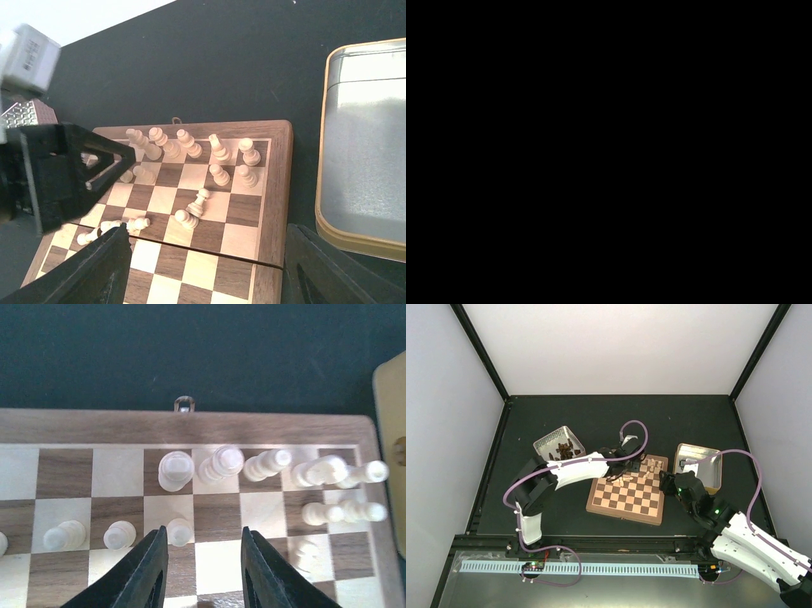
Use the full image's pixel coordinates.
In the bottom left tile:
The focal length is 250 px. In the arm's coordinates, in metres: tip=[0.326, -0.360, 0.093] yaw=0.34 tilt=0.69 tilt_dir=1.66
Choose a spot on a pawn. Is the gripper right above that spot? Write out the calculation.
Pawn: at (179, 532)
Spot straight below the gripper: (192, 536)
Gap right in the picture ≈ -0.007 m
Gap up in the picture ≈ 0.002 m
Picture right, in the arm's axes = (cos(yaw), sin(yaw)) = (cos(0.34), sin(0.34)) = (0.943, 0.333)
Picture up, in the arm's axes = (-sin(yaw), cos(yaw)) = (-0.333, 0.943)
Move = gap right × picture right + gap up × picture up = -0.007 × (0.943, 0.333) + 0.002 × (-0.333, 0.943) = (-0.007, 0.000) m
Target = tip + move = (0.326, -0.360) + (-0.007, 0.000) = (0.319, -0.360) m
Distance to move = √((-0.007)² + 0.000²) = 0.007 m
Lined up (within 0.02 m)? 0.007 < 0.02, so yes
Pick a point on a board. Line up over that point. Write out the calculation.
Board: at (95, 426)
Spot straight below the gripper: (192, 536)
Gap right in the picture ≈ -0.059 m
Gap up in the picture ≈ 0.064 m
Picture right, in the arm's axes = (cos(yaw), sin(yaw)) = (cos(0.34), sin(0.34)) = (0.943, 0.333)
Picture up, in the arm's axes = (-sin(yaw), cos(yaw)) = (-0.333, 0.943)
Move = gap right × picture right + gap up × picture up = -0.059 × (0.943, 0.333) + 0.064 × (-0.333, 0.943) = (-0.077, 0.041) m
Target = tip + move = (0.326, -0.360) + (-0.077, 0.041) = (0.249, -0.319) m
Distance to move = √((-0.077)² + 0.041²) = 0.087 m
Lined up before the move (within 0.02 m)? 0.087 ≥ 0.02, so no
